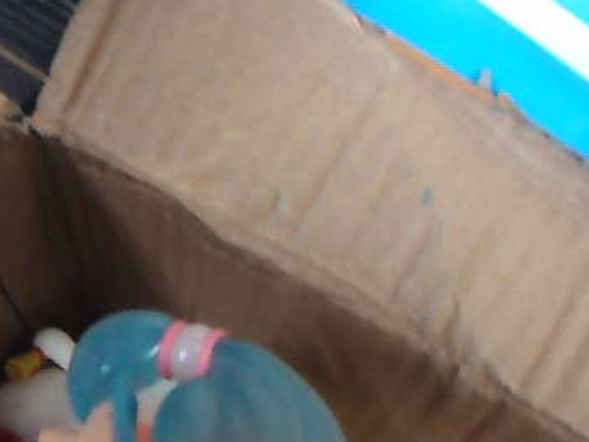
1. 20 centimetres: is the surface at (405, 83) farther than that from the camera?
No
2. So how far away from us is the surface at (461, 149) in this picture?
16.2 centimetres
3. Depth reading at the surface at (576, 183)?
16.0 centimetres
4. Find the distance between the surface at (205, 213) and the surface at (576, 183).
7.9 centimetres
5. Is the surface at (205, 213) more than 10 centimetres from where the picture was taken?
Yes
6. How far away from the viewer does the surface at (382, 152) sit?
16.2 centimetres
